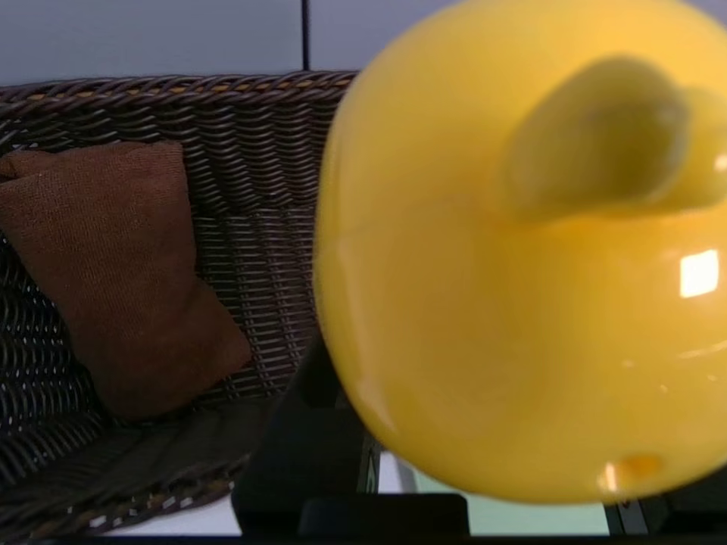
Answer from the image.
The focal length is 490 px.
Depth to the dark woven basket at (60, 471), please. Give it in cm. 21.5cm.
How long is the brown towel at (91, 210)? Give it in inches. 5.2in.
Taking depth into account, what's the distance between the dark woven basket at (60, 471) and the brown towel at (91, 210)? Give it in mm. 117mm.
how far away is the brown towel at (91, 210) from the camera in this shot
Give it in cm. 22.0cm.
